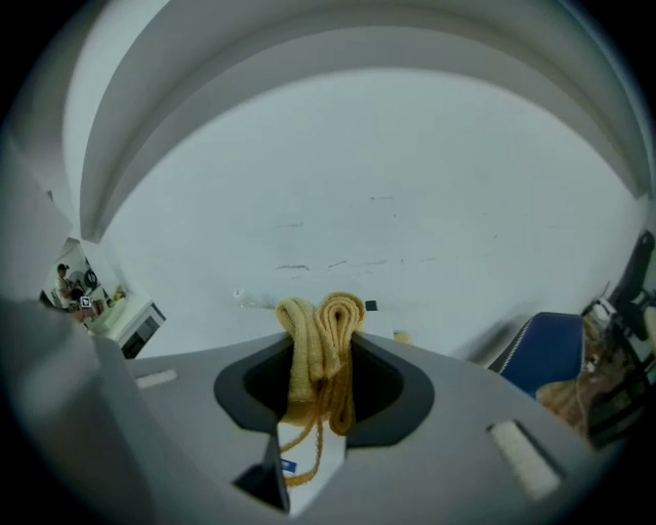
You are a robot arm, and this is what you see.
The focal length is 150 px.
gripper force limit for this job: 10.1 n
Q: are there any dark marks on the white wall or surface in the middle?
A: yes, a few dark marks
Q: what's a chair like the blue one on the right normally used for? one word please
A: sitting
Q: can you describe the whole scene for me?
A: a fisheye view shows a gripper with dark jaws around a folded yellow fabric item with a cord hanging down. behind it is a big pale surface with a few scuff marks. there's a dark blue chair-like item on the right, and a person in a cap far off on the left.
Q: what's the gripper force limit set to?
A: 10.1 n
Q: Estimate the camera's range to pixel <212, 199>. I need it in cm. Return JSON.
A: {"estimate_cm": 29}
Q: in the picture how much farther away pixel <385, 146> is than the point near <323, 345>
I need it in cm. Return JSON.
A: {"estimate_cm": 11}
